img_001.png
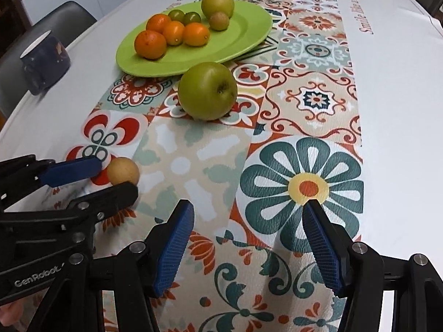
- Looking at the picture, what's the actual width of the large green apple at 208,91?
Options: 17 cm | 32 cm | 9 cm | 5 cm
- 5 cm
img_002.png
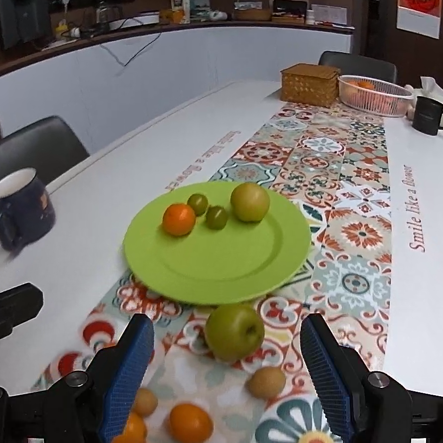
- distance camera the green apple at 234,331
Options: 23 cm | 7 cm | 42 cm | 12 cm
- 23 cm
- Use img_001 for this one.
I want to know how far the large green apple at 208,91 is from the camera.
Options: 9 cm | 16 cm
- 16 cm
